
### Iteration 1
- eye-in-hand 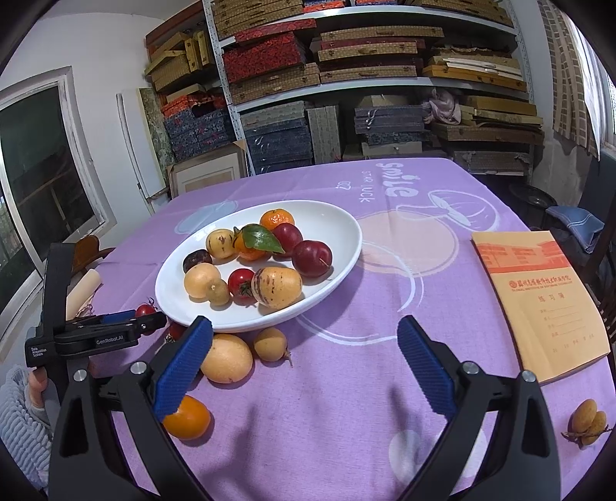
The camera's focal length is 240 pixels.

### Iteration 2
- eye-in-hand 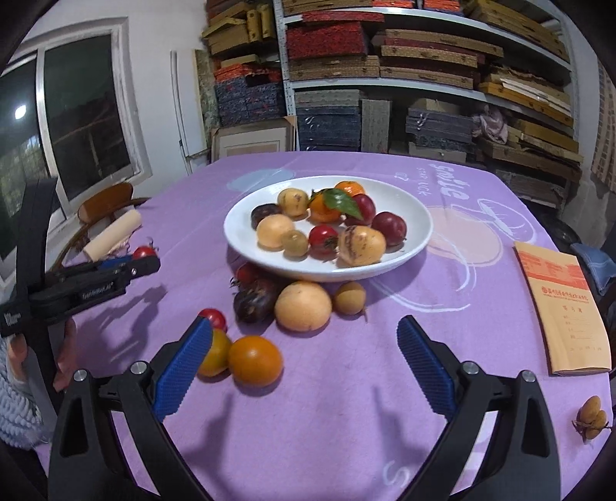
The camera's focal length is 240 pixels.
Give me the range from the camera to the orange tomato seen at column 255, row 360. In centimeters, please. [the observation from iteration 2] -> 14.4
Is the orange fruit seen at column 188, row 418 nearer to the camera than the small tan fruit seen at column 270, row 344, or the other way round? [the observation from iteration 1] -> orange fruit
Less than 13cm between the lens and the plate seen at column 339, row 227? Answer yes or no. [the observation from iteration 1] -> No.
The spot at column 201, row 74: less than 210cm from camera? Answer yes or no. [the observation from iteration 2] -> Yes.
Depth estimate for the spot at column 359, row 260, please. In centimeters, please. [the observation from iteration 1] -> 27.9
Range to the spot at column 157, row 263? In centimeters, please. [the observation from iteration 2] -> 20.7
